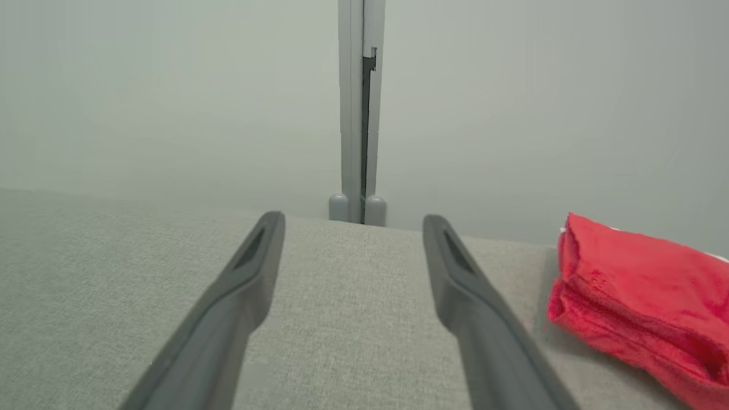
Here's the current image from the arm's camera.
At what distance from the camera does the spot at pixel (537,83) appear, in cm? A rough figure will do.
52 cm
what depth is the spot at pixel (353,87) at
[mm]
572 mm
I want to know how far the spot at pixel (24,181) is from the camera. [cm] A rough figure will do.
83 cm
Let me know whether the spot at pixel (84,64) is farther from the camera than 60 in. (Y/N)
N
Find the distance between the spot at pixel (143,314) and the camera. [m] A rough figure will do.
0.25 m
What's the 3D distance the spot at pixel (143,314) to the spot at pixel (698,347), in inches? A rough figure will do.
14 in
